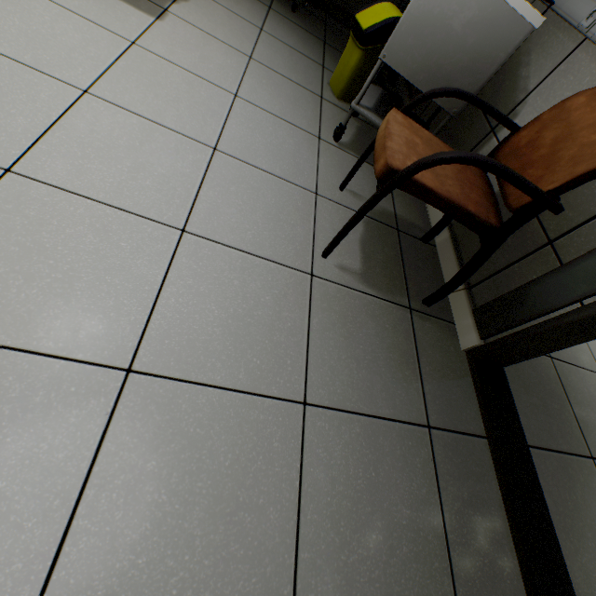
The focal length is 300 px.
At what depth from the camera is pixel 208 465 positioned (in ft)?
2.42

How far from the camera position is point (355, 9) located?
2.95 m

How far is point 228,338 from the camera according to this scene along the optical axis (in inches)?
36.1

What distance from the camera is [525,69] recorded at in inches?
59.5

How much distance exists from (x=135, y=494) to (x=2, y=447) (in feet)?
0.91

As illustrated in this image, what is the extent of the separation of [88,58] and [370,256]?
57.6 inches

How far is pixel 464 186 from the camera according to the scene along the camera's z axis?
109cm

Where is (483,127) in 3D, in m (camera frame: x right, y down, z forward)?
(1.04, -0.95, 1.66)

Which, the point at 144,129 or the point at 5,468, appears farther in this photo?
the point at 144,129

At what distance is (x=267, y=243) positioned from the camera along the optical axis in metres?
1.17

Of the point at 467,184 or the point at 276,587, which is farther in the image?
the point at 467,184

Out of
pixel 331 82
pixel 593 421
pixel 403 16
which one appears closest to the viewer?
pixel 403 16

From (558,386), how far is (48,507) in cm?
210

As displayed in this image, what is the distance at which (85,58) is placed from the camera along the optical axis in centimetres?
123

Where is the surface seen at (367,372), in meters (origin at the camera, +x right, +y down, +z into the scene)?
(0.25, 0.27, 1.08)

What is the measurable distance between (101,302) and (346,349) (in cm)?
79

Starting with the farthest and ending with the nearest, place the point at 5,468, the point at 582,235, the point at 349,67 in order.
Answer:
1. the point at 349,67
2. the point at 582,235
3. the point at 5,468

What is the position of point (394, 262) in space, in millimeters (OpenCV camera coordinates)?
(476, -177, 1471)

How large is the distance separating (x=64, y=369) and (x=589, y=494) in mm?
2004

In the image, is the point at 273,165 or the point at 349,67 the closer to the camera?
the point at 273,165

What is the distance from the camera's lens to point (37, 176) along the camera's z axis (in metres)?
0.90

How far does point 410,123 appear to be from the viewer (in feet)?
3.90

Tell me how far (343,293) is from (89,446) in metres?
0.92
